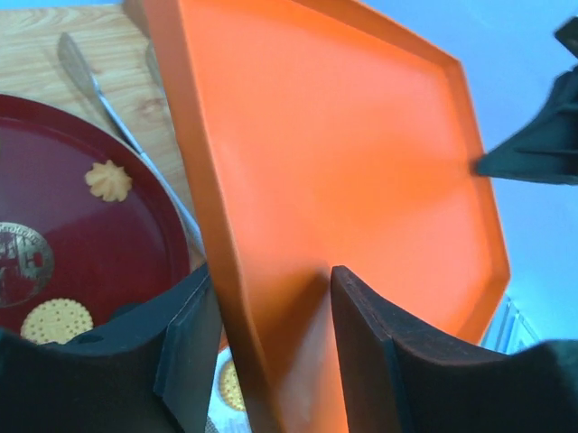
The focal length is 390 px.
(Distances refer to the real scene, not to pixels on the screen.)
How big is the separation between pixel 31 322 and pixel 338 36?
11.58 inches

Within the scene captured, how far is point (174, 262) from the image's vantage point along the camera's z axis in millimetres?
384

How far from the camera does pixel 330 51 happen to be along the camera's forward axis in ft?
0.657

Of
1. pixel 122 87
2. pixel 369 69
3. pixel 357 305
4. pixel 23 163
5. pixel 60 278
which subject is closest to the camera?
pixel 357 305

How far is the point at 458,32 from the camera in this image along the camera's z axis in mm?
629

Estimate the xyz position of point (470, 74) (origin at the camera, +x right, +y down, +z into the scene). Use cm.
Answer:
(29.7, -23.4, 64.7)

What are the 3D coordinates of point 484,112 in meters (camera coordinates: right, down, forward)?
(0.328, -0.175, 0.661)

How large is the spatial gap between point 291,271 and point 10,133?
1.115ft

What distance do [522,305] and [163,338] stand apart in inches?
34.06

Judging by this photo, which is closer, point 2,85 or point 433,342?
point 433,342

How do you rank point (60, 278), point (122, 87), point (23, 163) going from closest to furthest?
point (60, 278)
point (23, 163)
point (122, 87)

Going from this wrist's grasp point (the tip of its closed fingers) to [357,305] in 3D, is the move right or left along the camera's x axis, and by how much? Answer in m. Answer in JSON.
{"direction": "right", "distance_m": 0.022}

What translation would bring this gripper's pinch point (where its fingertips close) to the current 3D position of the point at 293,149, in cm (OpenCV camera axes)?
(0.7, -4.7, 0.8)

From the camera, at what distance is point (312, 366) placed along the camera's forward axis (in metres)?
0.136

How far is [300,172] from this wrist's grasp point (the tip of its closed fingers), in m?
0.040

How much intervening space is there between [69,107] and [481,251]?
419 millimetres

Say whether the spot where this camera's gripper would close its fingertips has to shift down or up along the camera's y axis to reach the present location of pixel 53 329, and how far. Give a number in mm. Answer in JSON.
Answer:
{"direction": "down", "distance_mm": 67}

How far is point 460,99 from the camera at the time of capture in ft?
1.147

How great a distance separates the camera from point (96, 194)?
0.367 meters

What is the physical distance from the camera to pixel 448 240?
0.905 feet

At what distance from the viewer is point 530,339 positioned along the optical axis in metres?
0.753

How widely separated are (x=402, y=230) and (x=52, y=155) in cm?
32.5

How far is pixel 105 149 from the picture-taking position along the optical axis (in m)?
0.383

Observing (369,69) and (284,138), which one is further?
(369,69)

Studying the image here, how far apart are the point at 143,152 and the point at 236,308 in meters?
0.339

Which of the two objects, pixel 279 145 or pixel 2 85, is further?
pixel 2 85

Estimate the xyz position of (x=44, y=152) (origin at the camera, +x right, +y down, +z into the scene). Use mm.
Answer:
(-228, -59, 356)
